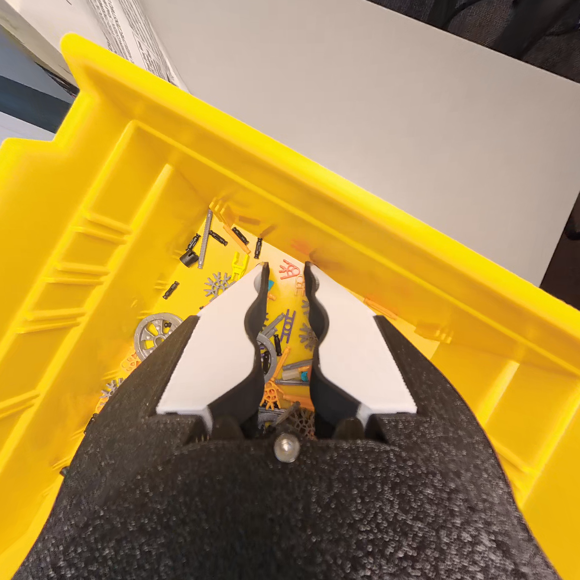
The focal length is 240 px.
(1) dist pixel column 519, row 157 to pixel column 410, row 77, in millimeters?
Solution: roughly 92 mm
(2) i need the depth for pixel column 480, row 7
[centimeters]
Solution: roughly 87.0 cm
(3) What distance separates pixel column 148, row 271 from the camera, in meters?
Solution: roughly 0.145 m
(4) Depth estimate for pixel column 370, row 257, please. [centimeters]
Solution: roughly 9.6 cm
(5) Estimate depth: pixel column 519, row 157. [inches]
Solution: roughly 6.5 in
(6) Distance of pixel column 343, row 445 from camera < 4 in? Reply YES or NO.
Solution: YES
